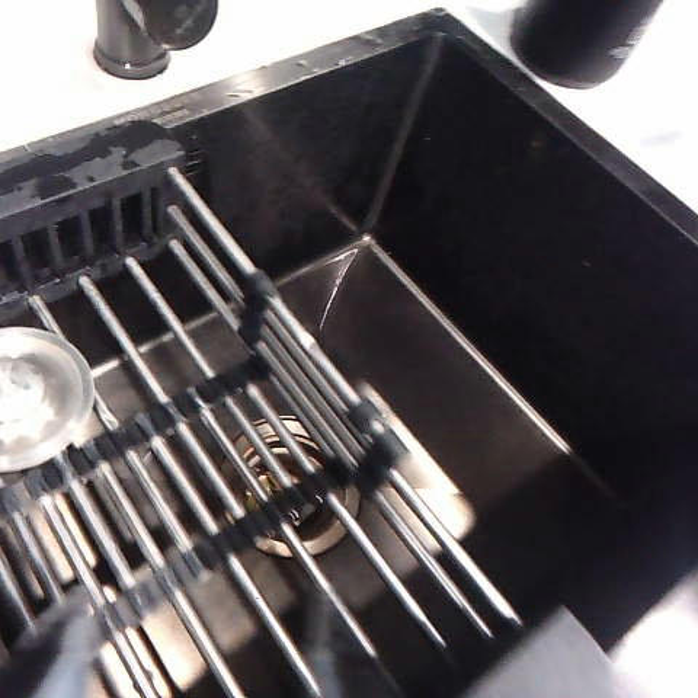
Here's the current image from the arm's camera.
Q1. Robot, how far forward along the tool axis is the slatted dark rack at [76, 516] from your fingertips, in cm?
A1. I'd say 19 cm.

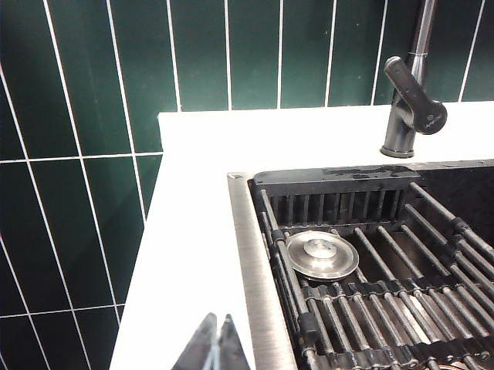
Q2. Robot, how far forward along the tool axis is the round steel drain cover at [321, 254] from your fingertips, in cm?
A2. I'd say 24 cm.

